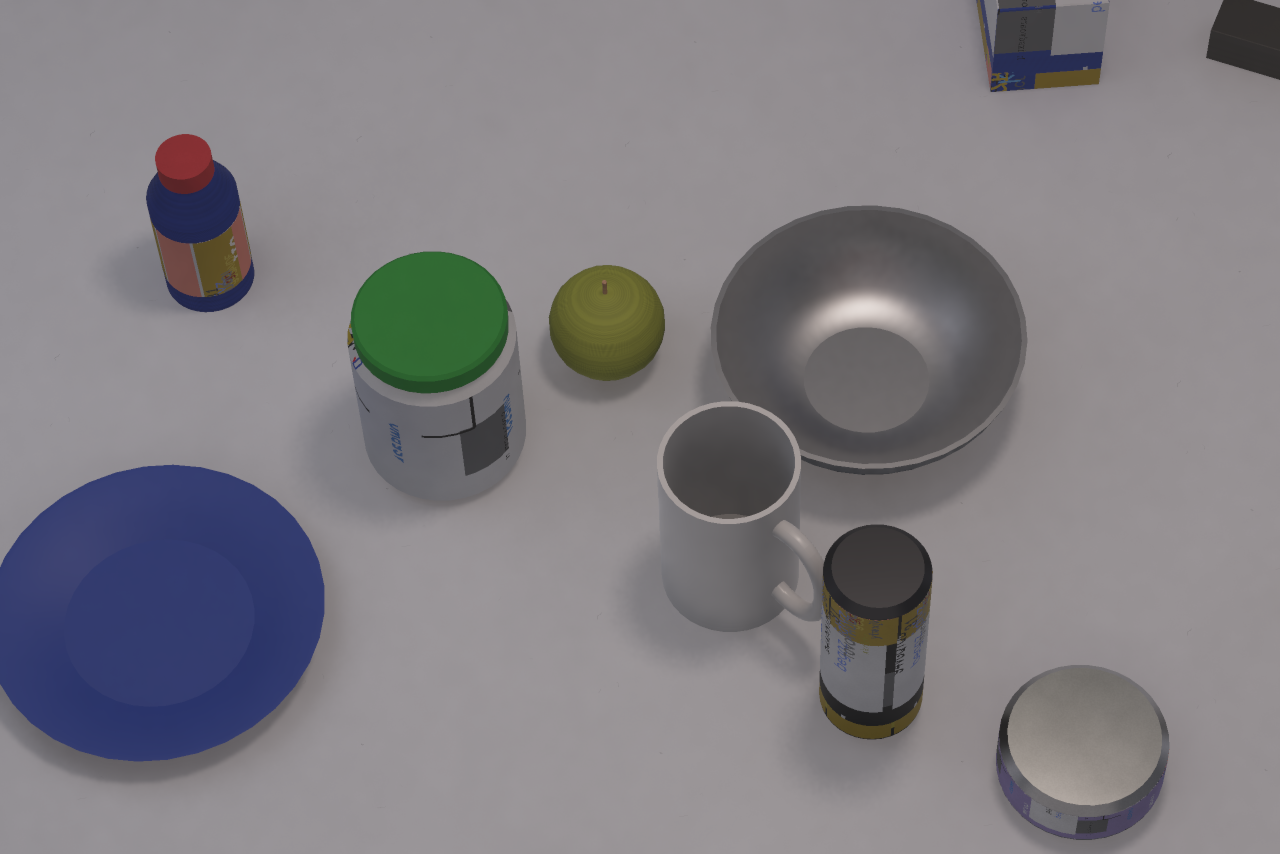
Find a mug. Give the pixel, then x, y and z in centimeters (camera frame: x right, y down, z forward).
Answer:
(737, 554), at (4.9, 6.4, 179.1)

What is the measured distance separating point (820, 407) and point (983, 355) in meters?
0.092

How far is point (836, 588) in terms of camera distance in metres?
1.718

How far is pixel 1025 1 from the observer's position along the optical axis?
6.497 feet

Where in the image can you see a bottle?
(199, 226)

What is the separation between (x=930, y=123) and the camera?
2031 mm

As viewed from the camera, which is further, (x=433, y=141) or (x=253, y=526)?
(x=433, y=141)

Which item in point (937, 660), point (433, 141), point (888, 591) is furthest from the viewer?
point (433, 141)

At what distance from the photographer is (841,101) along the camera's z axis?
204.1cm

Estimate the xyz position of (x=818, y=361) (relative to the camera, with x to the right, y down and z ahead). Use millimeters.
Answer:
(97, -36, 1942)

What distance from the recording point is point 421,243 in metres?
1.996

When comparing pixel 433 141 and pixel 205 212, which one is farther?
pixel 433 141

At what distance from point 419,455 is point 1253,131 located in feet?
1.713

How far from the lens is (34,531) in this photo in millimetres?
1884

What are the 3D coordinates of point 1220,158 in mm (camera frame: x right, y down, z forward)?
(327, -151, 2012)

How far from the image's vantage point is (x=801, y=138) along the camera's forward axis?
202.8cm

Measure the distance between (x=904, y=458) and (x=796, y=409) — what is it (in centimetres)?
6.9

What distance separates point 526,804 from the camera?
5.936 ft

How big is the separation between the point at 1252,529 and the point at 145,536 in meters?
0.586
